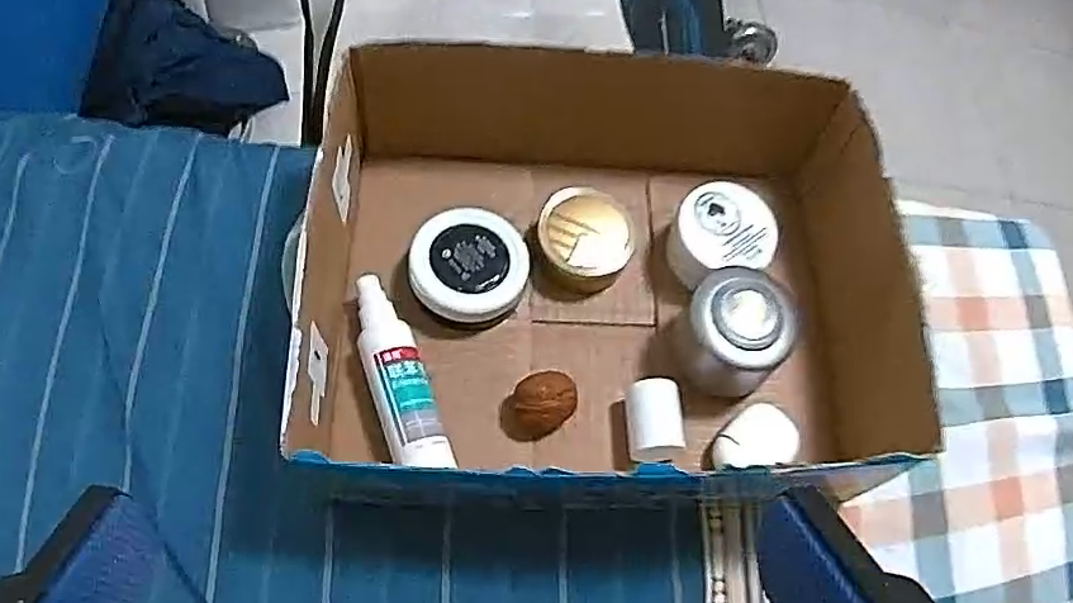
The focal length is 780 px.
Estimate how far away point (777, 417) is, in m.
0.441
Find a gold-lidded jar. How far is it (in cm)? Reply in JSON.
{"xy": [585, 233], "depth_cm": 49.5}
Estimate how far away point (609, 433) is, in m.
0.461
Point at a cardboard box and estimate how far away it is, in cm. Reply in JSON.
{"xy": [431, 124], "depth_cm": 52.0}
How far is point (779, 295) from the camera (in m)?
0.441
